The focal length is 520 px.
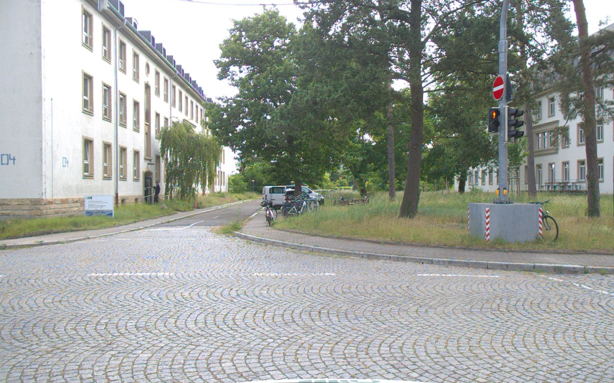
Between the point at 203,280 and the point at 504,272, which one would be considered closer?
the point at 203,280

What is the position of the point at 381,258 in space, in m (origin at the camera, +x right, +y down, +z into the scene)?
(1.65, 1.59, 12.22)

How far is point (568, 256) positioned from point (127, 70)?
105 feet

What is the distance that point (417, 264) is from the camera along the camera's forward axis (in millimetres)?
10896

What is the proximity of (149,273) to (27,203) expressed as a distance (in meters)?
17.7

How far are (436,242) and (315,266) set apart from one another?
444 cm

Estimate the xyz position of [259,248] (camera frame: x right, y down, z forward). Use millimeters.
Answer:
(-1411, 1539, 13960)

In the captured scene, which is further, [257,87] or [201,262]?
[257,87]

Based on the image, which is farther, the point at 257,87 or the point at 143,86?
the point at 143,86

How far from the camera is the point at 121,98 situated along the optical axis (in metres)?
35.5

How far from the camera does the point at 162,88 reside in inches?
1795

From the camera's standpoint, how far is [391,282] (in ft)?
27.2

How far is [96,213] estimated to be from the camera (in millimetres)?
23898

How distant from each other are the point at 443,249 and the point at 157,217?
19955 mm

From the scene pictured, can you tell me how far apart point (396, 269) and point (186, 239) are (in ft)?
27.8

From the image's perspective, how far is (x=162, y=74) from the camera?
45.6 metres

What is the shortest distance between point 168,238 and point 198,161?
27.0 meters

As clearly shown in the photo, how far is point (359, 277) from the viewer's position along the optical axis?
8814mm

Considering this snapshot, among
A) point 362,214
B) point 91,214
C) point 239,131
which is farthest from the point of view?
point 239,131

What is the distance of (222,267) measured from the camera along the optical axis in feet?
33.1

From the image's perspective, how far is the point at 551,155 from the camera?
5703 centimetres

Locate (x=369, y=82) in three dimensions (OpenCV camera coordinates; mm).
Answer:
(1908, -3360, 17213)

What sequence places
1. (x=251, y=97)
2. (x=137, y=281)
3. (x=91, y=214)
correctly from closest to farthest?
(x=137, y=281)
(x=91, y=214)
(x=251, y=97)
